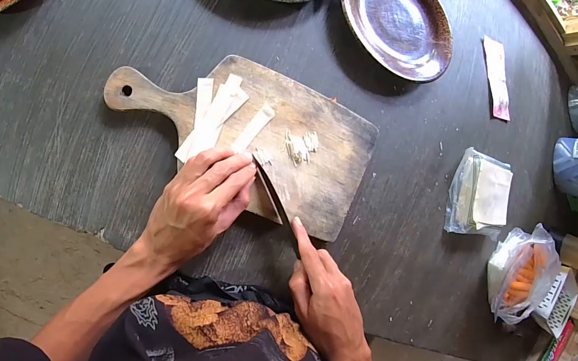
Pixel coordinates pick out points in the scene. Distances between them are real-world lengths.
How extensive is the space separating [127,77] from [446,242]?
52.7 centimetres

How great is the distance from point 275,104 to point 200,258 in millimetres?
202

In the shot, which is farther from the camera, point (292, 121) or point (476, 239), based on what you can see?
point (476, 239)

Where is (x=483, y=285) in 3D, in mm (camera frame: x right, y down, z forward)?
(414, 192, 553)

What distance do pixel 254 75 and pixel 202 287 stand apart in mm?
250

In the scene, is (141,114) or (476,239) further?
(476,239)

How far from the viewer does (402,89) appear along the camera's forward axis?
437mm

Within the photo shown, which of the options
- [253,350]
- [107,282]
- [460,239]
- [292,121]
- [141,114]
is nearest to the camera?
[253,350]

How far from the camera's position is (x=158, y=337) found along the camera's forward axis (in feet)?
0.825

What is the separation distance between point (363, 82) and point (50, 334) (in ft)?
1.649

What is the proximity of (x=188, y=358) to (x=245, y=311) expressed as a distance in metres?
0.076

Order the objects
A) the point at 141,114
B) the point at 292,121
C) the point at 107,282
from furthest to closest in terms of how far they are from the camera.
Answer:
the point at 292,121 > the point at 141,114 > the point at 107,282

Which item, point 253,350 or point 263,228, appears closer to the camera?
point 253,350

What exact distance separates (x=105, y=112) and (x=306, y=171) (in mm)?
243

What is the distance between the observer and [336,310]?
0.328 metres

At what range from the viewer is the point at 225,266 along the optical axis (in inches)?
14.81

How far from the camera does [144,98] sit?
0.318 meters

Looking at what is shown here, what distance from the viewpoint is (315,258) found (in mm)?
352

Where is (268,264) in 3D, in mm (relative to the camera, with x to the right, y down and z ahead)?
(-24, 105, 394)

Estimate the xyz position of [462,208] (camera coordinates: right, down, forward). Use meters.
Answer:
(0.292, 0.035, 0.479)

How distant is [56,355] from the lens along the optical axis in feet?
0.836

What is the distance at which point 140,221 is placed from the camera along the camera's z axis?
1.113 feet

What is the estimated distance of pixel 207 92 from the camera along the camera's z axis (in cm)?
33.7
